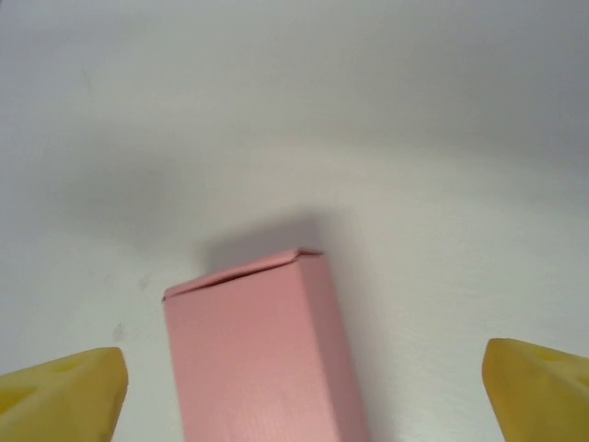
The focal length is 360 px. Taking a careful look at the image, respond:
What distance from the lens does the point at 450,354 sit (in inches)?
7.38

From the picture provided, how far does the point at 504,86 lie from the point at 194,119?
0.706 feet

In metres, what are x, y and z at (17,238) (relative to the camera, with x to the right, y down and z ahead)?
(-0.311, 0.019, 0.397)

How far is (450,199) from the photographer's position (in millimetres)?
194

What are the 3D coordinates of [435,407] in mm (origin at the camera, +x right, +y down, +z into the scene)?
(74, 99, 189)

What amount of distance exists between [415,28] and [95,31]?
1.059ft

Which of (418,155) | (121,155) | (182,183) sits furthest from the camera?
(121,155)

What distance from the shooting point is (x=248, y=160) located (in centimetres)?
25.8

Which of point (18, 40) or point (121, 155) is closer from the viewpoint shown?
point (121, 155)

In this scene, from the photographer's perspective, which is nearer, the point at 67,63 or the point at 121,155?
the point at 121,155

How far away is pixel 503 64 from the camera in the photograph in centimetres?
18.7

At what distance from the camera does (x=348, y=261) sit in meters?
0.217

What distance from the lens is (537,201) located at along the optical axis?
6.89 inches

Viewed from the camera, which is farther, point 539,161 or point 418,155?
point 418,155

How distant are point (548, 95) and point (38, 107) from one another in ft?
1.562

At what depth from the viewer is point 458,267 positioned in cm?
18.9

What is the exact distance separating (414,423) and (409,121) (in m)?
0.168

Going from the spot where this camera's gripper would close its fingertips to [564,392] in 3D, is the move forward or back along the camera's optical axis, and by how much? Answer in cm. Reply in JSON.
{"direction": "back", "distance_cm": 2.7}

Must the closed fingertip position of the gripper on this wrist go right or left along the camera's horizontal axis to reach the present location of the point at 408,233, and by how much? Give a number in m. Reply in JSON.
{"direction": "right", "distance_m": 0.062}

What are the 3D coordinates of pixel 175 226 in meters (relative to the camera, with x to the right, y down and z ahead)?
(-0.096, 0.005, 0.286)

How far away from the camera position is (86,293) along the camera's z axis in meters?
0.332

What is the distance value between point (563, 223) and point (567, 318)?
1.75 inches

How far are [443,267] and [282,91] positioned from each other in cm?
15.5

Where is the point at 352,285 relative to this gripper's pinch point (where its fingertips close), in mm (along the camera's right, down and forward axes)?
(33, 3, 121)

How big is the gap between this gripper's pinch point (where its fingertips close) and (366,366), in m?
0.130

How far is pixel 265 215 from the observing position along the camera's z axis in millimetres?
247

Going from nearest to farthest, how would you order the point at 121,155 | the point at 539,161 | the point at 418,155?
the point at 539,161, the point at 418,155, the point at 121,155
